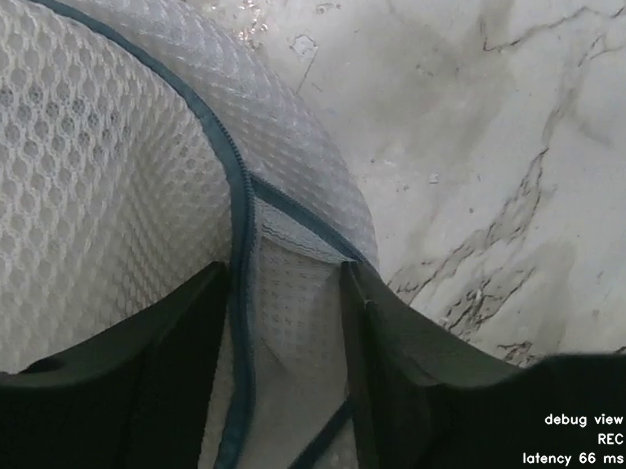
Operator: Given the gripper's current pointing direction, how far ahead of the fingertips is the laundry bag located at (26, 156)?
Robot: ~2.2 cm
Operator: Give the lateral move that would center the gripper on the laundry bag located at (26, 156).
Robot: left 7.4 cm
